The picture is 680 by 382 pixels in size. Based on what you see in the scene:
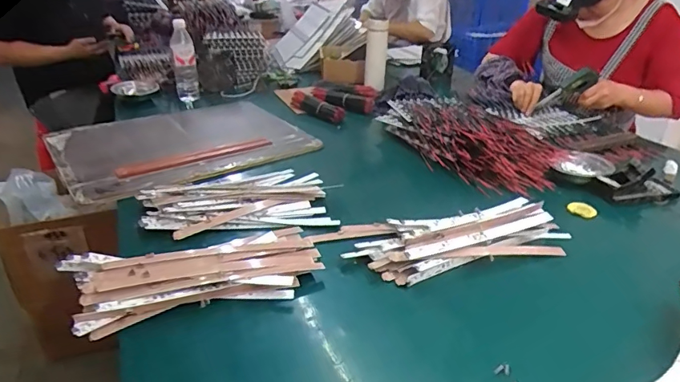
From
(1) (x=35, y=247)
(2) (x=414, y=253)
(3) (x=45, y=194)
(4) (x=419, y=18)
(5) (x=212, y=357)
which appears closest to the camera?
(5) (x=212, y=357)

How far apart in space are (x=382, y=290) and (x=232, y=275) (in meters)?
0.213

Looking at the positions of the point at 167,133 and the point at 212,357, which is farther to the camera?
the point at 167,133

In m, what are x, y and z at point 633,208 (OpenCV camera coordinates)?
(0.566, 0.033, 0.914)

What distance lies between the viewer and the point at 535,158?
3.317ft

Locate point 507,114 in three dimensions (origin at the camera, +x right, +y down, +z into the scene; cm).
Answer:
(51.5, -23.5, 145.1)

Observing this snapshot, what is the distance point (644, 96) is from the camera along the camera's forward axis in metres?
1.330

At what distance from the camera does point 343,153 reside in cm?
134.6

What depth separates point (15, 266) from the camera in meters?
1.376

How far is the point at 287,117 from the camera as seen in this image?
4.757ft

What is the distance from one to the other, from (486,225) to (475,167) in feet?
0.824

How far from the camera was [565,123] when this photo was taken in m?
1.315

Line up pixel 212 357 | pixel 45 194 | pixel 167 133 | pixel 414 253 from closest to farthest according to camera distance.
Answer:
pixel 212 357, pixel 414 253, pixel 167 133, pixel 45 194

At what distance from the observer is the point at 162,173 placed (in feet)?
3.391

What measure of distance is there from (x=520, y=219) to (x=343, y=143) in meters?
0.663

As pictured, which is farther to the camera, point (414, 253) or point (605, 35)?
point (605, 35)

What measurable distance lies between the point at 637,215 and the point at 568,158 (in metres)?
0.184

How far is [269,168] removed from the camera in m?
1.049

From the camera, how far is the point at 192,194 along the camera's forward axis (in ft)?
2.876

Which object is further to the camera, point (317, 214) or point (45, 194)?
point (45, 194)

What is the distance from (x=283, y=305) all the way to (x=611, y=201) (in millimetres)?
672

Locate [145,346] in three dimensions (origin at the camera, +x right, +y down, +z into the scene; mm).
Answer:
(-235, 187, 572)

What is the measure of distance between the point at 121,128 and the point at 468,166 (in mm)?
921
